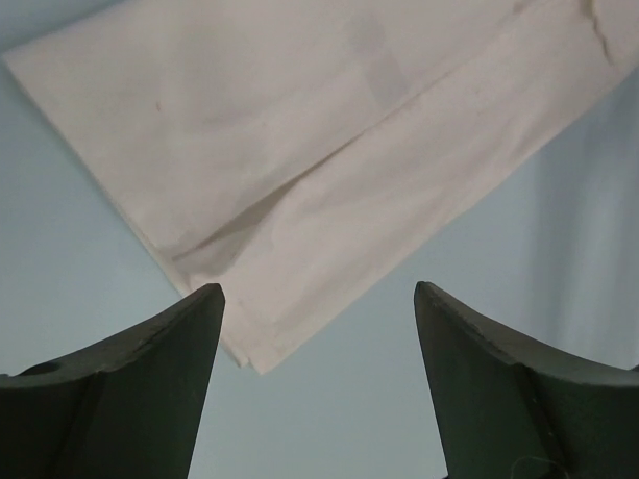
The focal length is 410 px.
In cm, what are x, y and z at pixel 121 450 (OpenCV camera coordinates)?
(-3.7, 4.0, 7.5)

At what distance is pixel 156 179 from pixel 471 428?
0.213m

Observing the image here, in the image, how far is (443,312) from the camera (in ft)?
0.381

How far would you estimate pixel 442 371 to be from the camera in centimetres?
11.8

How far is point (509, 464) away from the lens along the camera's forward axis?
7.7 cm

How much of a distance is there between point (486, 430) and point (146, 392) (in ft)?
0.241

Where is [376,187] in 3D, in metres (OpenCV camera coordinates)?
(0.043, -0.040, 0.310)

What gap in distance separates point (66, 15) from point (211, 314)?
17.8cm

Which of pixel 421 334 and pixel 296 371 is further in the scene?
pixel 296 371

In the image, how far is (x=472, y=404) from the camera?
9.5 cm

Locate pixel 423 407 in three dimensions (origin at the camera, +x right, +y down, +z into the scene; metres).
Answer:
(0.105, 0.170, 0.408)

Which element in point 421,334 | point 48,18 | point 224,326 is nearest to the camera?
point 421,334

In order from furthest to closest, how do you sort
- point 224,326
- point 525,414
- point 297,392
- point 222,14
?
point 297,392 > point 224,326 > point 222,14 > point 525,414

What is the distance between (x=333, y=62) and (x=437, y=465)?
427mm

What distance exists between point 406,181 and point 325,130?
8.1 centimetres

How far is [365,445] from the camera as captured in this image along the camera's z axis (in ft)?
1.255

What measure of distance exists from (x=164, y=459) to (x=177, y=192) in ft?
0.591

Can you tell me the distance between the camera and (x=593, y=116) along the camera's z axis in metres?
0.412

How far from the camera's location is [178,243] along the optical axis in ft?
0.839

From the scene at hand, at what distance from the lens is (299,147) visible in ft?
0.902

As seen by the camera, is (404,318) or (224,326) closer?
(224,326)

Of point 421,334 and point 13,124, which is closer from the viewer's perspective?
point 421,334

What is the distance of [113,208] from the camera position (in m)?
0.235
